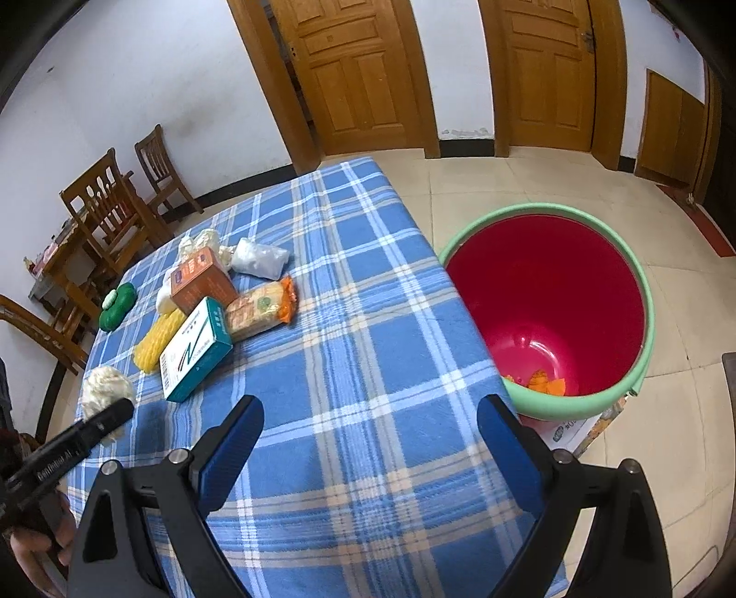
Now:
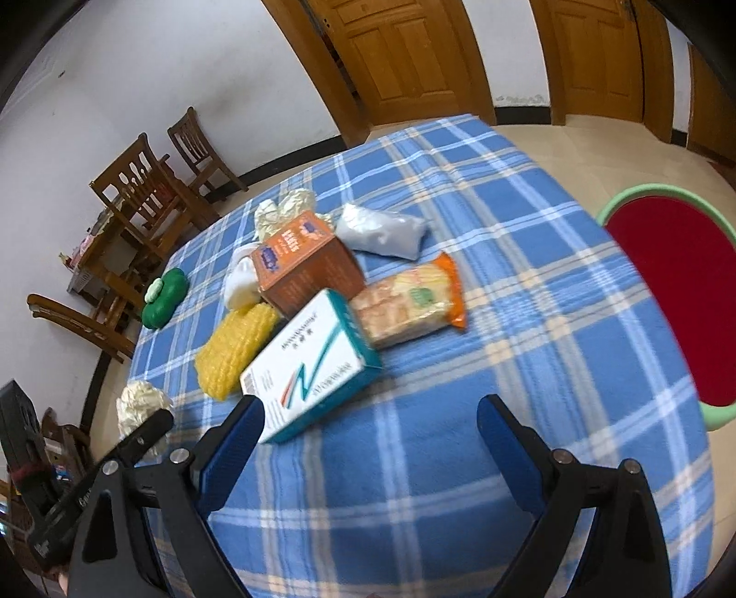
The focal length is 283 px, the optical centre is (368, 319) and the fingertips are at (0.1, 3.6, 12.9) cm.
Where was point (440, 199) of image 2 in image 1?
[309, 234]
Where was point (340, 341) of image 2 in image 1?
[206, 327]
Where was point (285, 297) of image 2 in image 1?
[184, 302]
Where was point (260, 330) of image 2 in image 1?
[173, 325]
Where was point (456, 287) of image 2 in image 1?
[289, 296]
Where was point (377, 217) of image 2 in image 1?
[255, 250]
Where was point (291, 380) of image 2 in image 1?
[183, 354]
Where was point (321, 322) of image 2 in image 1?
[200, 316]
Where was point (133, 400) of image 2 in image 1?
[99, 385]
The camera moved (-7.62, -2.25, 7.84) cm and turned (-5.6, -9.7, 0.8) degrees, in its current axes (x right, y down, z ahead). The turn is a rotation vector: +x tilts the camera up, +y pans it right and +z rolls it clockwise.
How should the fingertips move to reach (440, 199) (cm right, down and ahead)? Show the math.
Match in image 1: (309, 234)
Lens distortion: too large to triangulate
Estimated depth ≈ 21.6 cm
Right of the camera ≈ 6.0 cm
Down from the camera ≈ -10.0 cm
Offset = (right, down, depth) - fingertips = (6.0, -10.0, 21.6) - (0.1, 3.6, 12.9) = (5.9, -13.6, 8.7) cm
Between the fingers? no
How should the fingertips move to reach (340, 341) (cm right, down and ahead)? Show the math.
Match in image 1: (206, 327)
Lens distortion: too large to triangulate
Estimated depth ≈ 12.9 cm
Right of the camera = (x - centre x) × depth / focal length = (340 - 368) × 12.9 / 283 = -1.3 cm
Down from the camera = (y - centre y) × depth / focal length = (341 - 319) × 12.9 / 283 = 1.0 cm
Offset = (right, down, depth) - fingertips = (-1.3, 1.0, 12.9) - (0.1, 3.6, 12.9) = (-1.4, -2.6, 0.0) cm
Between the fingers? no
